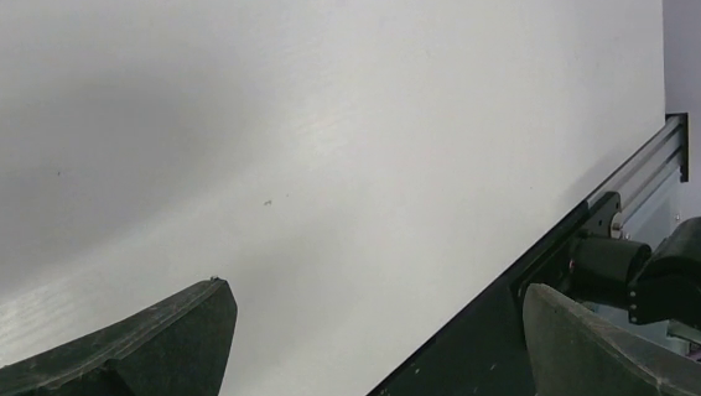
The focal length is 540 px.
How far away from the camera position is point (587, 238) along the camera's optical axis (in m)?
0.479

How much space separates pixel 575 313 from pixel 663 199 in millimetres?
641

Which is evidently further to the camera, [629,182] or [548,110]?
[629,182]

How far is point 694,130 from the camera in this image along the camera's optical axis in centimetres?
65.9

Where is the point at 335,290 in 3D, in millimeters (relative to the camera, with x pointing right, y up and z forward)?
(-8, -53, 309)

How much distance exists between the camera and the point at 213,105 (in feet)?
0.821

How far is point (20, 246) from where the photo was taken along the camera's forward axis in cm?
20.6

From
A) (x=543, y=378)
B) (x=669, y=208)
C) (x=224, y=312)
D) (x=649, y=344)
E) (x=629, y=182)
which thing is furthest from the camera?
(x=669, y=208)

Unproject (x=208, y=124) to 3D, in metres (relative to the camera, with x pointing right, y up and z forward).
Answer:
(-0.063, 0.033, 0.250)

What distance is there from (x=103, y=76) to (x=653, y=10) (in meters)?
0.564

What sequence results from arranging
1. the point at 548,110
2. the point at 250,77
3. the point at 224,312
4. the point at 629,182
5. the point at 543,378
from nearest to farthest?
the point at 543,378
the point at 224,312
the point at 250,77
the point at 548,110
the point at 629,182

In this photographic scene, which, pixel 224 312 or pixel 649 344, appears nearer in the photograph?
pixel 649 344

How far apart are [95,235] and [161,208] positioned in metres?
0.028

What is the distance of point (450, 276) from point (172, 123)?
0.221 m

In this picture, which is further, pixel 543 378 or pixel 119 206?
pixel 119 206

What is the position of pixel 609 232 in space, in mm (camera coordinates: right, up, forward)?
(268, -35, 532)

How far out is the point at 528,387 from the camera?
466mm

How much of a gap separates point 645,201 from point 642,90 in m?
0.129

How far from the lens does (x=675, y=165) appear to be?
25.99 inches

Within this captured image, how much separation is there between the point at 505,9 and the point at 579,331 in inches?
13.23

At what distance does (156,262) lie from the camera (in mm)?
240

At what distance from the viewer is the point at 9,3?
0.651 ft

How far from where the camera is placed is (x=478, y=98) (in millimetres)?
378
